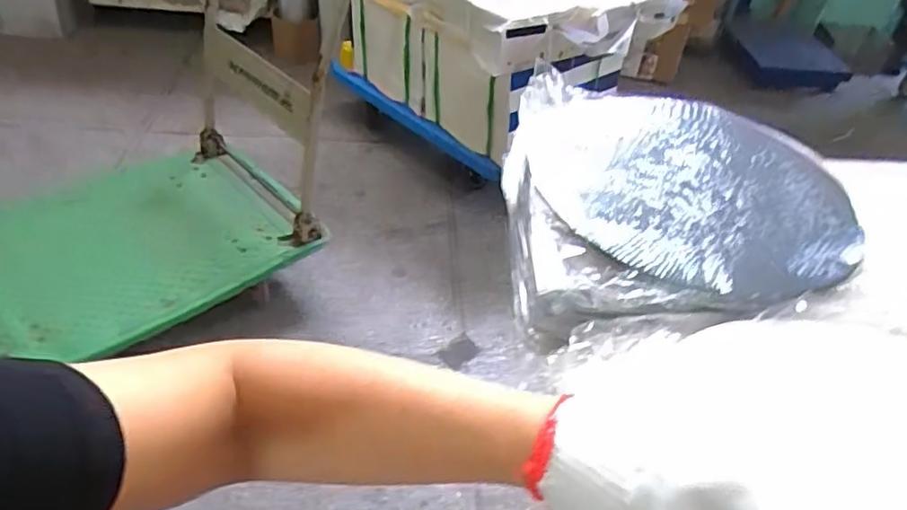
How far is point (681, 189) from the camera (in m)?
0.569
